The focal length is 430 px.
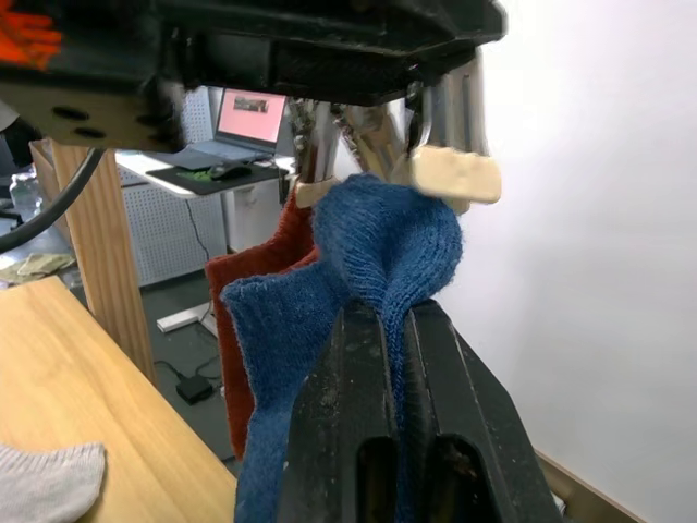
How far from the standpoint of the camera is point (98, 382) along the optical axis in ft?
1.09

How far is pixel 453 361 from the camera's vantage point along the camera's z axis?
70 mm

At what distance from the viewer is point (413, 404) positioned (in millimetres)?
70

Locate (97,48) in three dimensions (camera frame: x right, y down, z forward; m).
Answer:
(-0.038, -0.032, 0.065)

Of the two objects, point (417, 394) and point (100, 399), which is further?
point (100, 399)

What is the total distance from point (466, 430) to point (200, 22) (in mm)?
79

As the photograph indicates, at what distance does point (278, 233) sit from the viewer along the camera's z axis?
17.3cm

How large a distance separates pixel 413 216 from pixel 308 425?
57mm

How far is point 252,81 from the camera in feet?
0.29

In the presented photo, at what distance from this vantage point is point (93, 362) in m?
0.35

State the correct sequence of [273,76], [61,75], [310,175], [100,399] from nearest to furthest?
[61,75]
[273,76]
[310,175]
[100,399]

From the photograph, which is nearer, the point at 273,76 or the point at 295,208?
the point at 273,76

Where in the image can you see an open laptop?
(242, 122)

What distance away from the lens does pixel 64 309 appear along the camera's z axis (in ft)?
1.38

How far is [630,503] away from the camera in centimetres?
81.0

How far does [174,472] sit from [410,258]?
24.6cm

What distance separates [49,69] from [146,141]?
0.02 metres

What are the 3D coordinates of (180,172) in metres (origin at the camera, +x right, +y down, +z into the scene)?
(-0.413, -0.204, 1.051)

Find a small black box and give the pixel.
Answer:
(197, 388)

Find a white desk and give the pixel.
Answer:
[139,165]
